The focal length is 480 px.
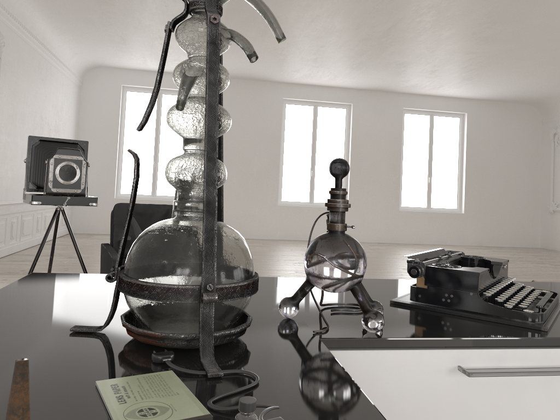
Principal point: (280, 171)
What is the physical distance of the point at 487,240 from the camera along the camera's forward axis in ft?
41.4

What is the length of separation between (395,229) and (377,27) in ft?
19.8

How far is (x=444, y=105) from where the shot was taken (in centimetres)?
1256

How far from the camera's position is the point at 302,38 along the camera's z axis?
839cm

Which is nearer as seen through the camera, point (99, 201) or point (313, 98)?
point (99, 201)

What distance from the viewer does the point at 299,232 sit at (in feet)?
38.7

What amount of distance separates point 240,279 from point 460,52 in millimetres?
8961

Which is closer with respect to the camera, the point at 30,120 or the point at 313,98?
the point at 30,120

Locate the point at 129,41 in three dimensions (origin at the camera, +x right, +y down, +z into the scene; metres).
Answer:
(-2.81, -2.43, 9.06)

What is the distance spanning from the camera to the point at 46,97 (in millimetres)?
8619

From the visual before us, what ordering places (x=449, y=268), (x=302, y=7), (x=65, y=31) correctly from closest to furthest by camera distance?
(x=449, y=268) < (x=302, y=7) < (x=65, y=31)

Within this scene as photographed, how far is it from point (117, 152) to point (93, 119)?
3.01 feet

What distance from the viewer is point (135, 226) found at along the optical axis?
440 cm

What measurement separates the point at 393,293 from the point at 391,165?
11338 mm

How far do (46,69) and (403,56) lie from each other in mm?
6504

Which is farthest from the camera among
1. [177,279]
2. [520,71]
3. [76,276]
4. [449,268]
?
[520,71]

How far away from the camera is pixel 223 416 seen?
1.68ft

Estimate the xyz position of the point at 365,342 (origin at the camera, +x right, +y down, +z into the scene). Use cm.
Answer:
(15, 29, 82)

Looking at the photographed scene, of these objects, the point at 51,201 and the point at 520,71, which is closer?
the point at 51,201

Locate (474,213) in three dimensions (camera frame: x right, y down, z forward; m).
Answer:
(5.06, 1.09, 12.59)

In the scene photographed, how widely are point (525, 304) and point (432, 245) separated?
11533mm

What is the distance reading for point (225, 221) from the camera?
11481 millimetres

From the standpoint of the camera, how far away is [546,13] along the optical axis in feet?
22.3
